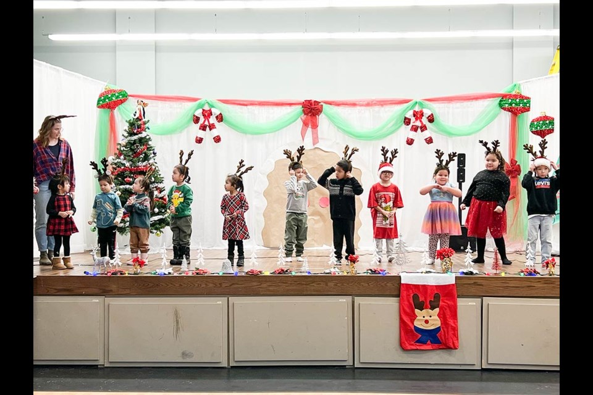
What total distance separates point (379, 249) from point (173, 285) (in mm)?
2286

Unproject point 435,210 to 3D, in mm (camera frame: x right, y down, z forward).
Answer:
(1491, 136, 5750)

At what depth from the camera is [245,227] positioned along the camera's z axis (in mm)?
5367

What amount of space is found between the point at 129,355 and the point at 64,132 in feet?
12.0

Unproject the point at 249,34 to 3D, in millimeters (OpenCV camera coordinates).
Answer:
(-676, -2368, 7785)

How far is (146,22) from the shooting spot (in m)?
8.77

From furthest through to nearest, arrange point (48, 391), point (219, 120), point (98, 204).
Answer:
point (219, 120), point (98, 204), point (48, 391)

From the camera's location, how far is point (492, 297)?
4.30 metres

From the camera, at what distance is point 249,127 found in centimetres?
753

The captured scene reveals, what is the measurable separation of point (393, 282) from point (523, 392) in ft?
3.96

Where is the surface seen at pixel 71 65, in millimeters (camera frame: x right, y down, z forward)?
(-3806, -2229, 9078)

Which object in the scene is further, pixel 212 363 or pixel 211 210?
pixel 211 210

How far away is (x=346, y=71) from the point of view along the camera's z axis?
880 cm

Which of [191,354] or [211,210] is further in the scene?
[211,210]

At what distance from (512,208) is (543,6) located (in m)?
3.58

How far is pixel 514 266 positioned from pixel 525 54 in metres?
4.74

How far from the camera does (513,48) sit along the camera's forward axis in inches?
340

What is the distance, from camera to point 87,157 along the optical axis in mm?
7246

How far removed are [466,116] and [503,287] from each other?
3.72 m

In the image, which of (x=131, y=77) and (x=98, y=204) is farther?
(x=131, y=77)

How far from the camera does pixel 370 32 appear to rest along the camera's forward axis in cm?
835

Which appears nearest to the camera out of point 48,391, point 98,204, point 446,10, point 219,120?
point 48,391

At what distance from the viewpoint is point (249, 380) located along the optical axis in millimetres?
4094
